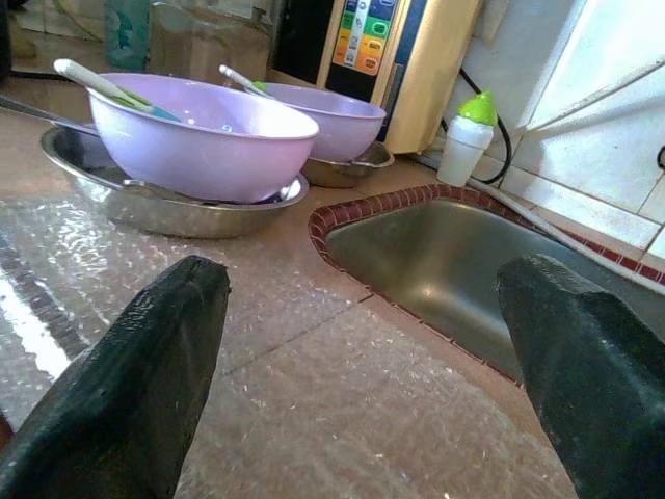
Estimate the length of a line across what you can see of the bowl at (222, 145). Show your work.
Real span ~ 12.2 cm
Opposite edges: (92, 111), (301, 166)
Span in pixels = sqrt((301 - 92)**2 + (166 - 111)**2) = 216 px
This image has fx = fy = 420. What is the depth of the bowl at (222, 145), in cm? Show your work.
Distance from the camera = focal length * real span / span in pixels = 420 * 12.2 / 216 = 23.7 cm
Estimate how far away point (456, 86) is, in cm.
58.0
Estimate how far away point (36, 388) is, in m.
0.143
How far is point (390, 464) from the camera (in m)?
0.146
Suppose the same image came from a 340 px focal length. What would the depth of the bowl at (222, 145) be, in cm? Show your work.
Distance from the camera = focal length * real span / span in pixels = 340 * 12.2 / 216 = 19.2 cm
